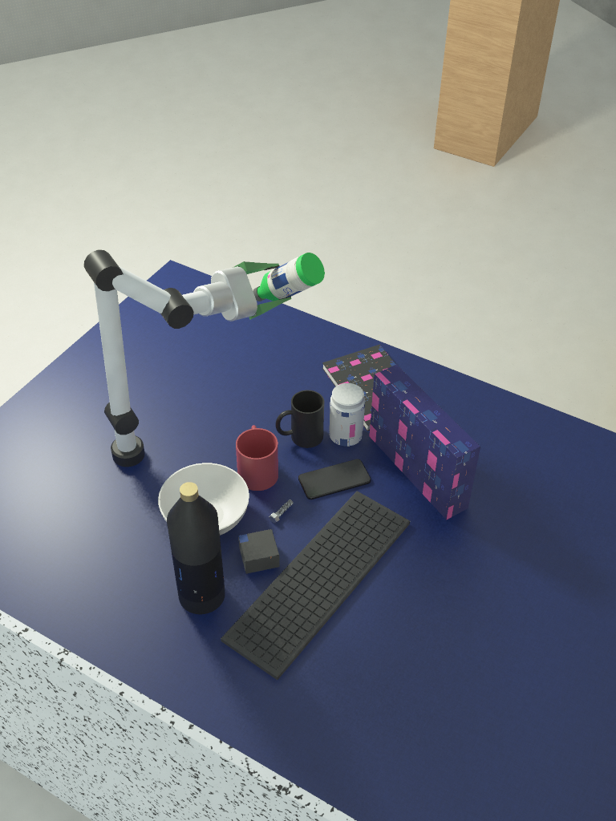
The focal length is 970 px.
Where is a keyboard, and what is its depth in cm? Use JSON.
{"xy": [314, 584], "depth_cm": 182.7}
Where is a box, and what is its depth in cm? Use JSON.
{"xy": [259, 551], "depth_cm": 185.2}
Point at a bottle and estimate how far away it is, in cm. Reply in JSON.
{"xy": [196, 552], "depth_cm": 166.1}
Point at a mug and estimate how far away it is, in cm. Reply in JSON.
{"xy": [305, 418], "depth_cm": 203.0}
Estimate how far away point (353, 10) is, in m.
5.123
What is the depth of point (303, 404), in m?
2.093
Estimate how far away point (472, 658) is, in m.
1.739
